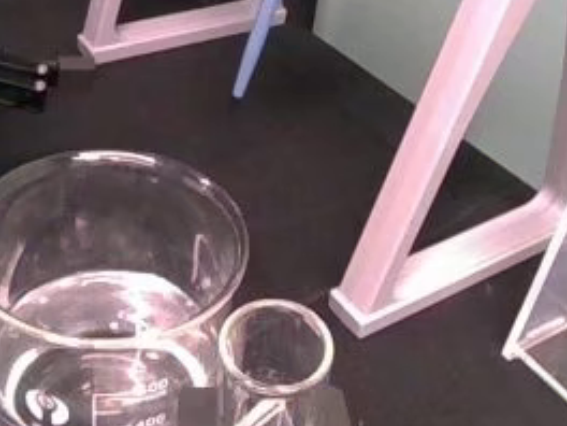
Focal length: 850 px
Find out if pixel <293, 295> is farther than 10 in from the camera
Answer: yes
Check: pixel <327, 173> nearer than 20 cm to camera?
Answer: no
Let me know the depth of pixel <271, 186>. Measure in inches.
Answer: It's about 19.7 in away.
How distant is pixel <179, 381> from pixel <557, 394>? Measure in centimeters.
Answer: 21.6 cm or so.
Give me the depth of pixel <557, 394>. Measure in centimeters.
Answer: About 41.0 cm.
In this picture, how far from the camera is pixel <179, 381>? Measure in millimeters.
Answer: The camera is 265 mm from pixel <179, 381>.
